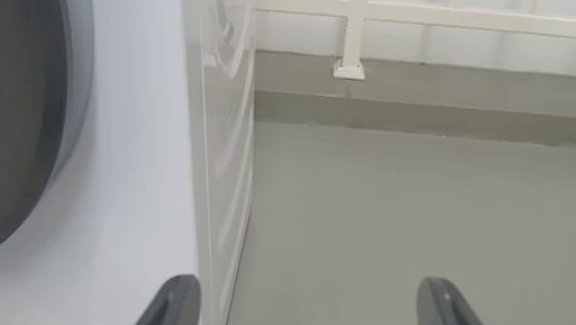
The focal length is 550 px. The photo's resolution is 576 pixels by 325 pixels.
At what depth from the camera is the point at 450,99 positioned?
127.0cm

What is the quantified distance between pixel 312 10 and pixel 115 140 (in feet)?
3.159

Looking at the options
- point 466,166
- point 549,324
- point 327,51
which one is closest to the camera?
point 549,324

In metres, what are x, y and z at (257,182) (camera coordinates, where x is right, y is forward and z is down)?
(-0.060, 1.061, 0.040)

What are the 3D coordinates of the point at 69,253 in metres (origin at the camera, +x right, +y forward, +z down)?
(-0.200, 0.497, 0.083)

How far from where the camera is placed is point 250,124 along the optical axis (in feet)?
2.845

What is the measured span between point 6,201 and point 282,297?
1.491 feet

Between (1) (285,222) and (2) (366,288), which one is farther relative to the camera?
(1) (285,222)

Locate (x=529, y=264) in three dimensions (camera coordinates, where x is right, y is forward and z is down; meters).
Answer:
(0.390, 0.877, 0.165)

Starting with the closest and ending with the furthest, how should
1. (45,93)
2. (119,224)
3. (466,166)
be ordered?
(45,93), (119,224), (466,166)

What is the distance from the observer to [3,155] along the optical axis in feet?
1.309

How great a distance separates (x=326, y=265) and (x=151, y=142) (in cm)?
47.8

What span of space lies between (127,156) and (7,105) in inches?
3.73

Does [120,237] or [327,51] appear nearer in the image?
[120,237]

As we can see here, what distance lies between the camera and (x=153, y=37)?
0.401 m

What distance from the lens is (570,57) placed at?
1.453 metres

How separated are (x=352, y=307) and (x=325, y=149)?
0.481 metres

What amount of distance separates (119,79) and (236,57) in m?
0.248

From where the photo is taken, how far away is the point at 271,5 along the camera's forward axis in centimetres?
133.6

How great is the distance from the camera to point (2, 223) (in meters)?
0.421

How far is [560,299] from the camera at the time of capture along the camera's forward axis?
806 mm

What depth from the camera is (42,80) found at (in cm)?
36.3

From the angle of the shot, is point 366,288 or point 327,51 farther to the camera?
point 327,51
